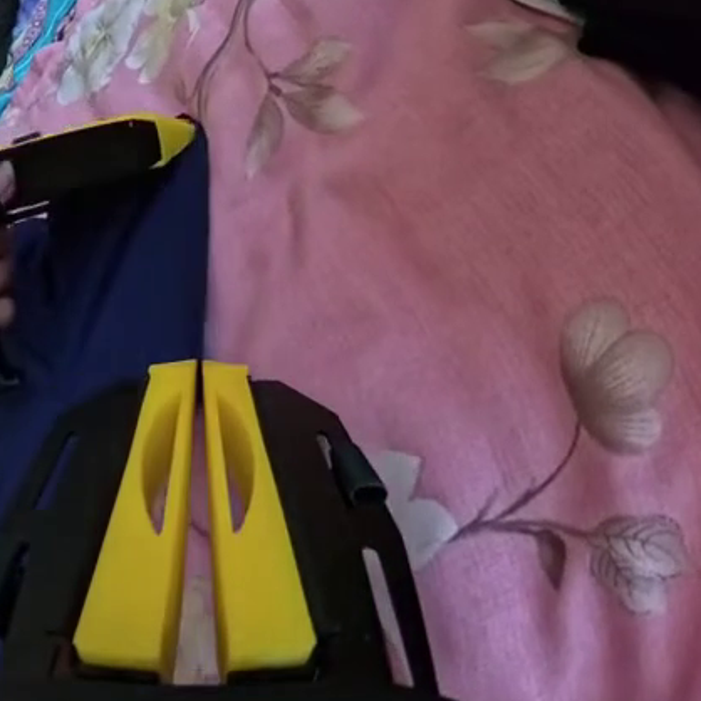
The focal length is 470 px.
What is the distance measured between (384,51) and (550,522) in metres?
0.179

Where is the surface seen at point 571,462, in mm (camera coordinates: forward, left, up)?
(126, -62, -29)

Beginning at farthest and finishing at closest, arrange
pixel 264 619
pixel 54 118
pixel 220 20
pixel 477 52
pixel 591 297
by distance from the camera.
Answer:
pixel 54 118 → pixel 220 20 → pixel 477 52 → pixel 591 297 → pixel 264 619

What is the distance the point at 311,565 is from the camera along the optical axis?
0.233 feet

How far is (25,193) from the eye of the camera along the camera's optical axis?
0.156m

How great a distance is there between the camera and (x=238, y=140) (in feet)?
0.678

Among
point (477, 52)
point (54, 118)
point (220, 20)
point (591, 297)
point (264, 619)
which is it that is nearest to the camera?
point (264, 619)

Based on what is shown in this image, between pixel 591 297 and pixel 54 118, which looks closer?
pixel 591 297

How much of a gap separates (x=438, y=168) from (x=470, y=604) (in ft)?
0.448

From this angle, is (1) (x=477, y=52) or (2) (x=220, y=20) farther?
(2) (x=220, y=20)

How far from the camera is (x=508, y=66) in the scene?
155mm

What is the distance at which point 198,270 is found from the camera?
0.657 ft

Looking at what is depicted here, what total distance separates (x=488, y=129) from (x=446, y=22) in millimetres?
56

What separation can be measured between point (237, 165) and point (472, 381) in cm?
14.2

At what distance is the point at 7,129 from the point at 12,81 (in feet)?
0.442

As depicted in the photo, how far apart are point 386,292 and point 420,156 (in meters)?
0.051

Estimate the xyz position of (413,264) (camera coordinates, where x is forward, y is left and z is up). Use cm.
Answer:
(15.9, -2.2, 2.8)

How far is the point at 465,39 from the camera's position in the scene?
0.163 metres

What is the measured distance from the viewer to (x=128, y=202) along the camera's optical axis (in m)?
0.224

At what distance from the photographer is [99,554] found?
62 mm

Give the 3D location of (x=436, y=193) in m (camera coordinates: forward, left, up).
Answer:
(0.159, -0.031, 0.052)

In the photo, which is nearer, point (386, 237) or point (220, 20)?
point (386, 237)

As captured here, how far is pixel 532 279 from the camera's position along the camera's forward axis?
141 mm
